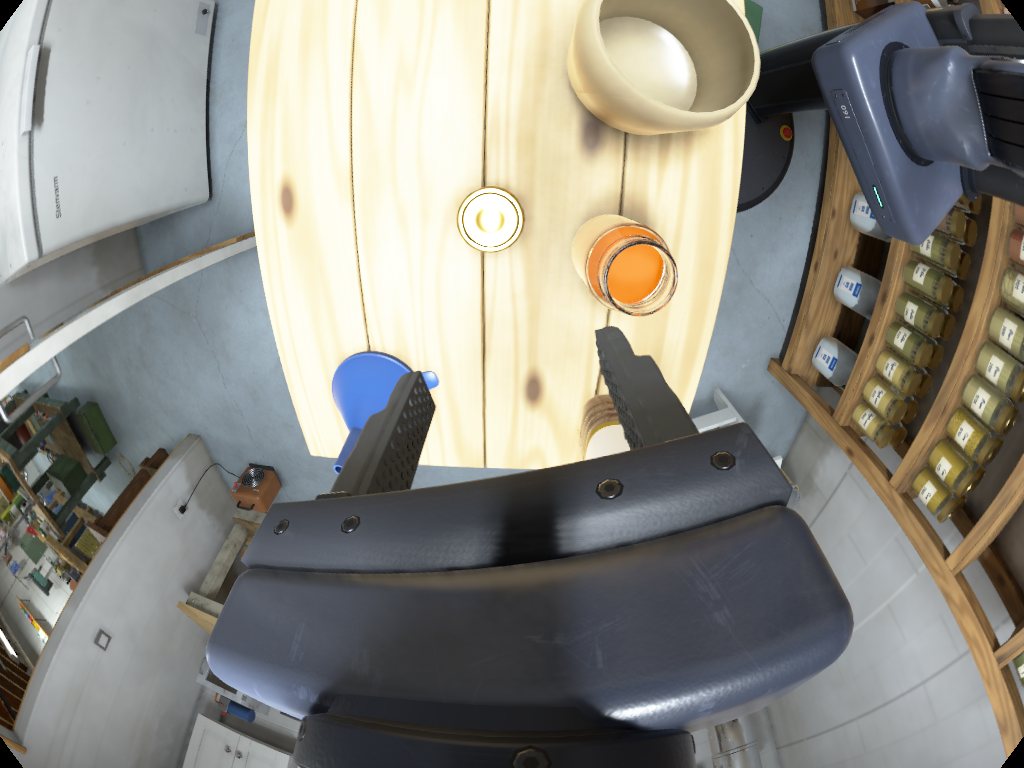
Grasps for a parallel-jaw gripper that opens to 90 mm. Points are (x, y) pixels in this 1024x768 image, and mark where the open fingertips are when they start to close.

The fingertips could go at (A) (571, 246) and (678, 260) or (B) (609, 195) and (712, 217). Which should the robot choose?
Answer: A

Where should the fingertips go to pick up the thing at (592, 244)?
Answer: [[607, 315], [642, 216]]

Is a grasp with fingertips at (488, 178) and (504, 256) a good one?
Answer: Yes

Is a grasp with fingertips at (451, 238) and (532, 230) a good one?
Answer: Yes

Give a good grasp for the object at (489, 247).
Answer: [[453, 195], [527, 242]]

